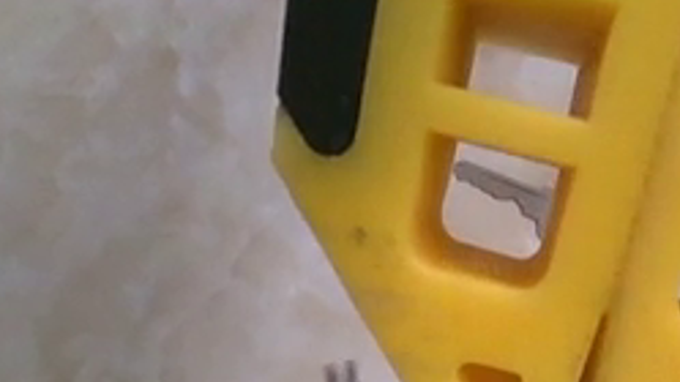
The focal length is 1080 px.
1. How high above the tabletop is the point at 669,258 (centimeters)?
19.4 cm
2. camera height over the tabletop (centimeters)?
25.5 cm
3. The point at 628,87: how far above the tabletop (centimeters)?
20.5 cm
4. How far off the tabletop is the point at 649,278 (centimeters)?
19.3 cm
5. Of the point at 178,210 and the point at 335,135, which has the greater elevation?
the point at 335,135
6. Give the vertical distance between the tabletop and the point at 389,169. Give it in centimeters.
19.8 cm
